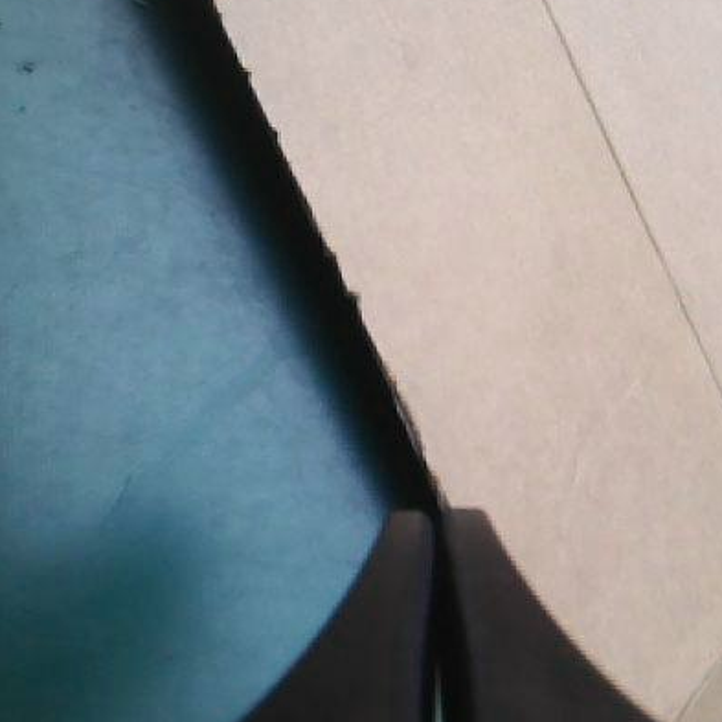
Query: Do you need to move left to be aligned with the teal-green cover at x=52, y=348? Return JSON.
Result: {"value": true}
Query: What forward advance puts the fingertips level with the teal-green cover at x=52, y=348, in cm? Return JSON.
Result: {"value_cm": 6.8}
